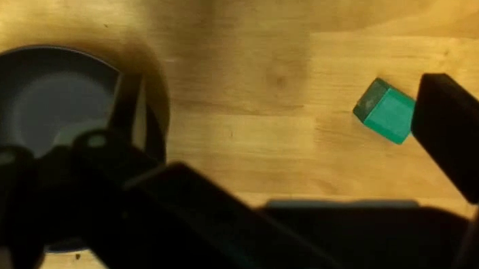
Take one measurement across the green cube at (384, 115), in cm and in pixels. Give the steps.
Real size ≈ 3.9 cm
Endpoints: (375, 131), (400, 91)
Apparent size = √((400 - 375)² + (131 - 91)²) = 47 px
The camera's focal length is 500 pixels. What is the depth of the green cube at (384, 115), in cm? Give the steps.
Depth = focal length · real size / apparent size = 500 · 3.9 / 47 = 41.5 cm
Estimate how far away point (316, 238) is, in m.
0.084
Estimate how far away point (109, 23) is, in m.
0.411
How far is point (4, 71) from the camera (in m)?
0.399
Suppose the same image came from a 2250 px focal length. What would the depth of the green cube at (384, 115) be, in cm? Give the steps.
Depth = focal length · real size / apparent size = 2250 · 3.9 / 47 = 186.7 cm
